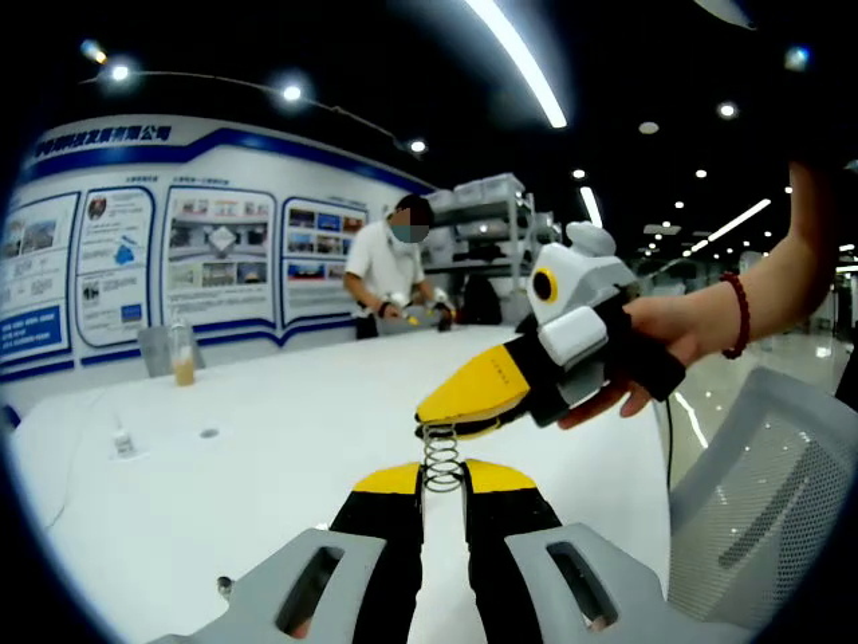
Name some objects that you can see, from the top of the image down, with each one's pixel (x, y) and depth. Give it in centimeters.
1. plastic storage bin: [506, 185]; 221.8 cm
2. plastic storage bin: [468, 193]; 246.6 cm
3. plastic storage bin: [439, 200]; 264.7 cm
4. plastic storage bin: [476, 230]; 376.9 cm
5. plastic storage bin: [440, 243]; 286.0 cm

